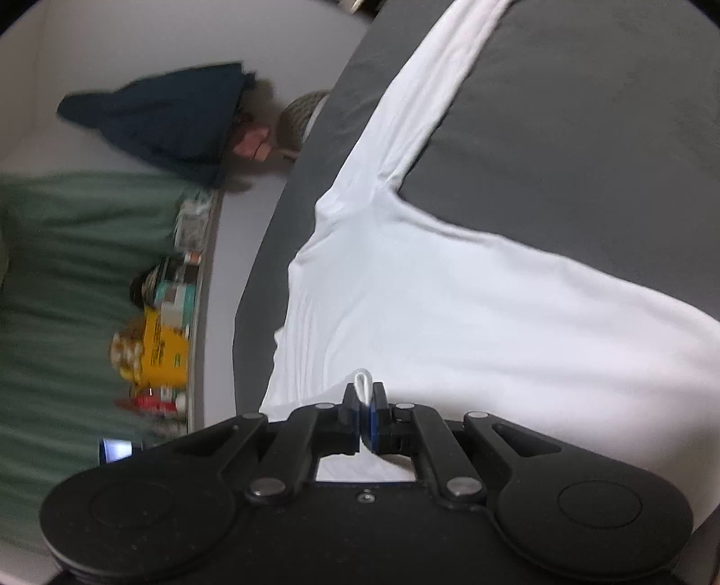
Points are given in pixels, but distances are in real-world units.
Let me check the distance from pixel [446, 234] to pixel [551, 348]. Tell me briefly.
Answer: About 122 mm apart.
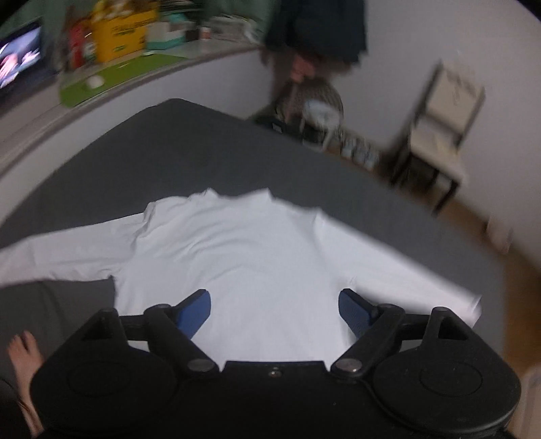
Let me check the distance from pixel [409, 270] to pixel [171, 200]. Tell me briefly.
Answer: About 606 mm apart.
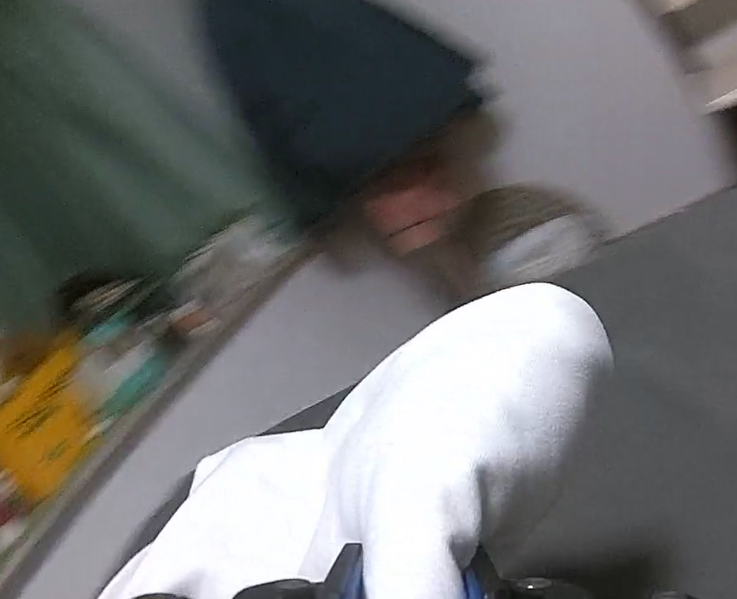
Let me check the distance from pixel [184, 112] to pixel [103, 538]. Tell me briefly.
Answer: About 962 mm apart.
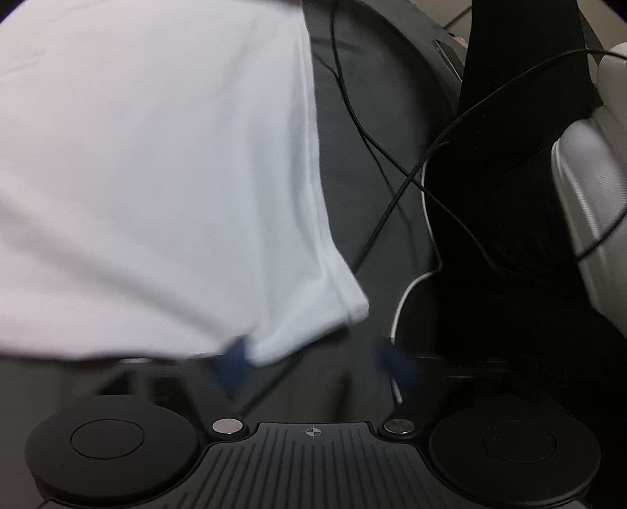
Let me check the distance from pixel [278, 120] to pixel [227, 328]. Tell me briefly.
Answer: About 178 mm apart.
